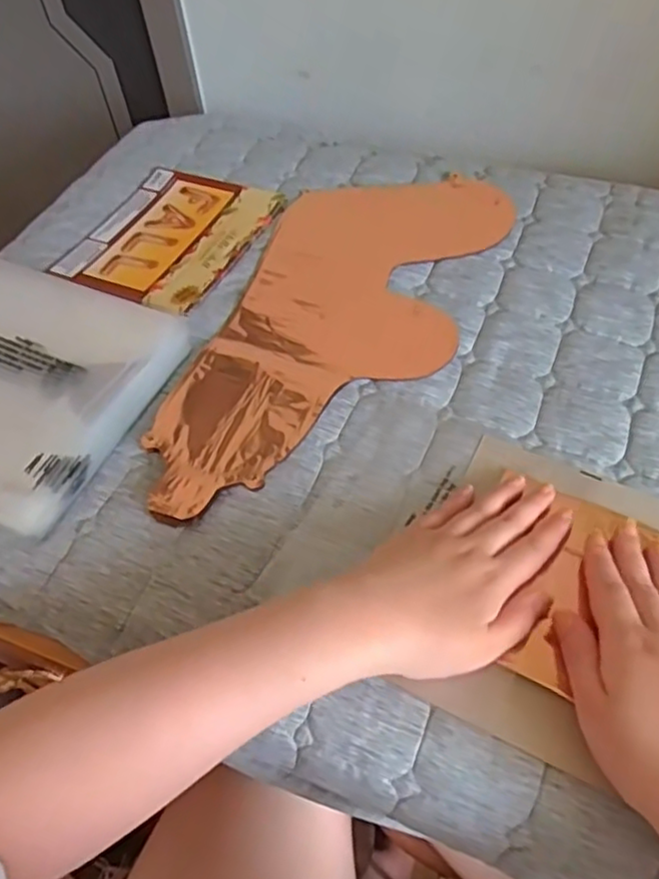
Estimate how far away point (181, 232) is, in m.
0.663
